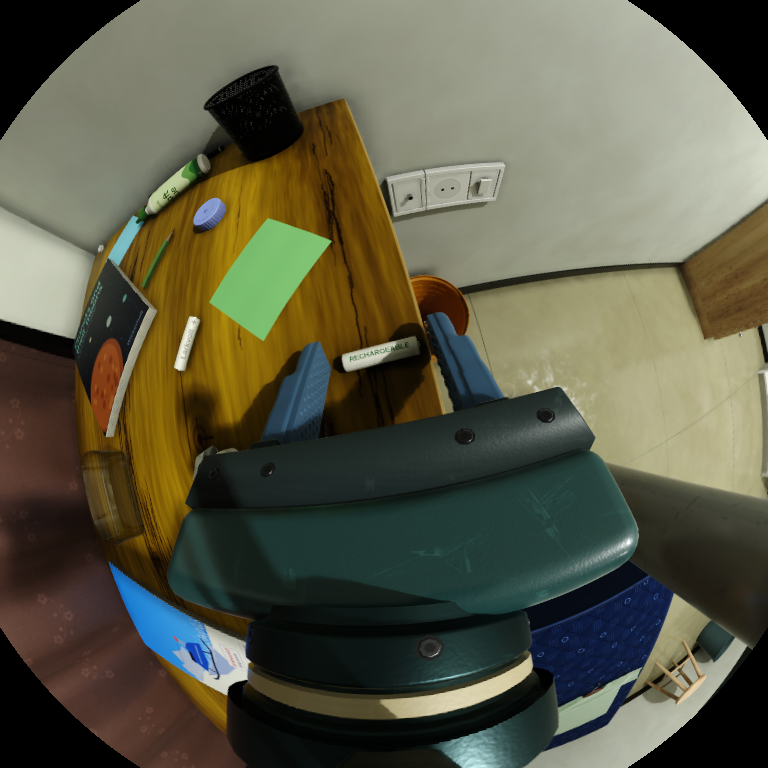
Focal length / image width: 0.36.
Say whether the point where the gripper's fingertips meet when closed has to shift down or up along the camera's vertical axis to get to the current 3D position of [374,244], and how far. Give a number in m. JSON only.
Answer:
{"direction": "up", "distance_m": 0.071}

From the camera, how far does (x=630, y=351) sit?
0.800m

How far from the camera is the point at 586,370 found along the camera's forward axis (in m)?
0.828

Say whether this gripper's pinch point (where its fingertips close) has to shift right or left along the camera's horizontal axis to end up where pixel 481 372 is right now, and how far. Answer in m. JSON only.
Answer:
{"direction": "right", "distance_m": 0.039}

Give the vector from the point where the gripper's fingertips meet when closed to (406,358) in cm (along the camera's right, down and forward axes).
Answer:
(1.7, 0.8, 0.7)

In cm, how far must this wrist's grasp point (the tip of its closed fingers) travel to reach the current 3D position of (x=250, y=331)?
9.4

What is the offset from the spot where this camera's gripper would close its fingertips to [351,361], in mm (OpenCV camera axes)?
(-14, 10, 1)

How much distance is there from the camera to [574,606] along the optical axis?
23.75 inches

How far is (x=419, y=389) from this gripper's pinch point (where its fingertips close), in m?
0.036

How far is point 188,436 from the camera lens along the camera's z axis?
0.176 m

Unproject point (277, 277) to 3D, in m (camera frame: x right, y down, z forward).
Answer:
(-0.076, -0.076, 0.176)

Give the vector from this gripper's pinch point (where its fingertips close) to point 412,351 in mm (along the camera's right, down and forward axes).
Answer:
(20, 5, -2)

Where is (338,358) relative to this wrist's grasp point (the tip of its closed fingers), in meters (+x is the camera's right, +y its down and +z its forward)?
(-0.023, 0.008, 0.013)

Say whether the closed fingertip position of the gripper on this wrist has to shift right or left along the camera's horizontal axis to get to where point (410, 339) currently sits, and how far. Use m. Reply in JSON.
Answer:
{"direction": "right", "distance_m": 0.019}

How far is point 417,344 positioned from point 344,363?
4.2cm

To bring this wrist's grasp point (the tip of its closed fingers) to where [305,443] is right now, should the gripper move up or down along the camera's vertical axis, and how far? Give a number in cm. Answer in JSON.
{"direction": "down", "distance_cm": 3.9}

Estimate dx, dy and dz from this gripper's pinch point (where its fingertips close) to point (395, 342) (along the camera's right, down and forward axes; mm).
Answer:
(11, 0, -1)

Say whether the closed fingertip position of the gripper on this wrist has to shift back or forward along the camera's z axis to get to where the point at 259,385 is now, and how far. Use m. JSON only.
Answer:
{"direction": "forward", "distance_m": 0.019}
